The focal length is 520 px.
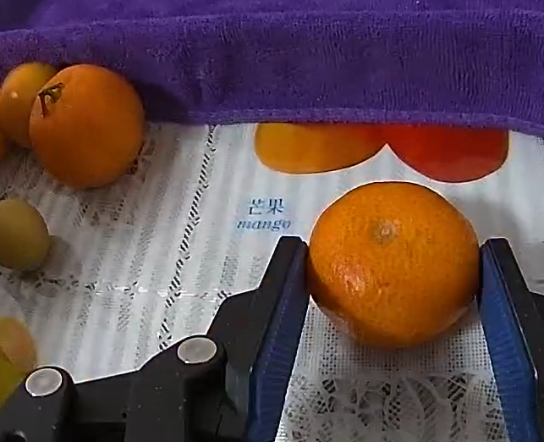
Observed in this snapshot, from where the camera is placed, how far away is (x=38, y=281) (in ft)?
0.555

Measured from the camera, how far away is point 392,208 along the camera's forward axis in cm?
11.1

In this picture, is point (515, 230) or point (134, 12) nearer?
point (515, 230)

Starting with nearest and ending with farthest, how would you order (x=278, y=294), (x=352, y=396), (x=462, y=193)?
1. (x=278, y=294)
2. (x=352, y=396)
3. (x=462, y=193)

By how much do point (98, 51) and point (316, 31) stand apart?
3.29 inches

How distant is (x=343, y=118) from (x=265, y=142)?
28 millimetres

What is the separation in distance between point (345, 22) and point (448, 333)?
9.0 cm

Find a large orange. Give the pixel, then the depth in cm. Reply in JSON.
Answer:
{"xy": [394, 263], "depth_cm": 10.4}

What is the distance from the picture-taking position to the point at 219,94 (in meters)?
0.172

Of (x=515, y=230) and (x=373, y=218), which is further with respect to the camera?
(x=515, y=230)

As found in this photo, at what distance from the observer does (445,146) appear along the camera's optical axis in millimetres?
152

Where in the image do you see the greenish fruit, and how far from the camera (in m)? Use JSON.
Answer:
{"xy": [18, 234], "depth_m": 0.160}

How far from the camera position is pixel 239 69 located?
6.40 inches

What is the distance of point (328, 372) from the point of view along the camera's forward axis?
0.416ft

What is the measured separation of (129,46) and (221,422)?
0.135 meters

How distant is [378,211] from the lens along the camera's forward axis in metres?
0.110

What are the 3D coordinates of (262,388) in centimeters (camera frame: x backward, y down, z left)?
(-7.9, 2.6, 0.2)

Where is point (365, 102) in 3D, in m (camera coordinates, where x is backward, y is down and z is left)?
(-0.157, -0.037, -0.029)

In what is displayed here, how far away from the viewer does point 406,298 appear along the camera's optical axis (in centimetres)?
10.2
